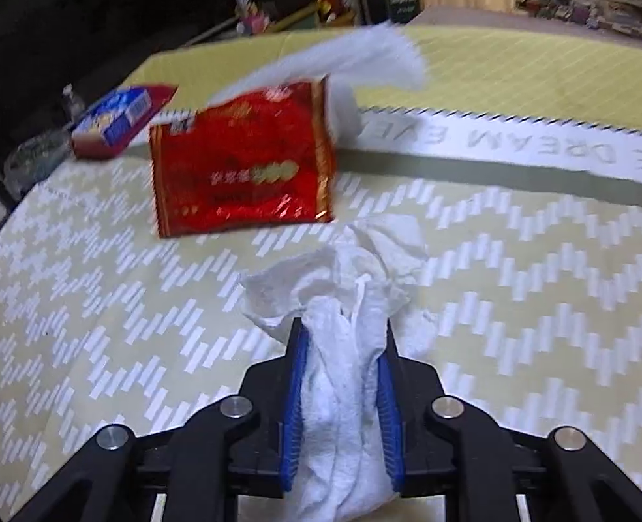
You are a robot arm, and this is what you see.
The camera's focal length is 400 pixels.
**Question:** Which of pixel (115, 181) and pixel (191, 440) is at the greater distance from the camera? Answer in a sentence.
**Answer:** Pixel (115, 181) is the more distant one.

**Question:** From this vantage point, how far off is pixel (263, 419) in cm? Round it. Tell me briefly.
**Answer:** 8 centimetres, roughly.

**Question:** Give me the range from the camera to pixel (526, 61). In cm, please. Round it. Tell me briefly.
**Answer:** Depth: 26 centimetres.

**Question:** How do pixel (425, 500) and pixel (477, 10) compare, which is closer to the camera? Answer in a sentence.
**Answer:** Pixel (425, 500) is nearer the lens.

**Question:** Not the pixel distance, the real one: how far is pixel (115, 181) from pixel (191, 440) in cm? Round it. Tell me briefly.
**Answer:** Around 29 centimetres.

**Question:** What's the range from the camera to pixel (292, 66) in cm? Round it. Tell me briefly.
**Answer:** Looks like 21 centimetres.

